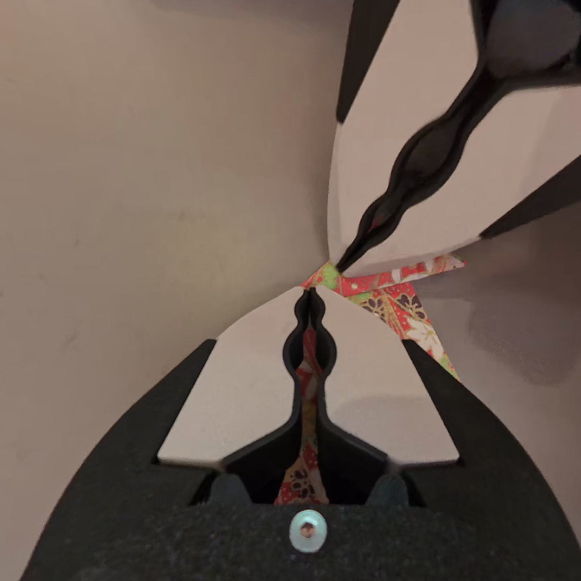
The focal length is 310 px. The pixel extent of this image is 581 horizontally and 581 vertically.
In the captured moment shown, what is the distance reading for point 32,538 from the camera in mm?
134

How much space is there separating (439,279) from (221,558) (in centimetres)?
13.6

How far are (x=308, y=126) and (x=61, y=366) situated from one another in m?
0.162

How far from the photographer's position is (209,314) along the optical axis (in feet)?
0.485

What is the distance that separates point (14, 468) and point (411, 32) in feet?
0.715

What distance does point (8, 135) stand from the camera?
0.561 feet

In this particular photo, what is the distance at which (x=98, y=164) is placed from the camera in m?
0.165

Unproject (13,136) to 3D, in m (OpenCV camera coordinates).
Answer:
(-0.134, -0.074, 0.171)

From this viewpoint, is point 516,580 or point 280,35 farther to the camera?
point 280,35

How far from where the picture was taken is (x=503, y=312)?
13.8 cm

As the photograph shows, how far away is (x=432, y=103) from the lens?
0.298ft

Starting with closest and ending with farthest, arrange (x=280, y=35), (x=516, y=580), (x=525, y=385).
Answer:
(x=516, y=580), (x=525, y=385), (x=280, y=35)

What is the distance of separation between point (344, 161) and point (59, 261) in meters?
0.138

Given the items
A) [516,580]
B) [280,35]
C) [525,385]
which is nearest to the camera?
[516,580]

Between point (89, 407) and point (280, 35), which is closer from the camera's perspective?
point (89, 407)

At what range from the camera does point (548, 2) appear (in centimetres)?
15.5

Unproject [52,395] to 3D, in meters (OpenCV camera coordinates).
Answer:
(-0.105, 0.048, 0.146)

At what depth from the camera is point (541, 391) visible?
130 mm

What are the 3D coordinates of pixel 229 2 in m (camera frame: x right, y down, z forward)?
(-0.030, -0.148, 0.177)

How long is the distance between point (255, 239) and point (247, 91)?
0.252ft

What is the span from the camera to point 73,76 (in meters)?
0.175

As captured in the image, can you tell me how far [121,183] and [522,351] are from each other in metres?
0.206

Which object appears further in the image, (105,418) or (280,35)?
(280,35)
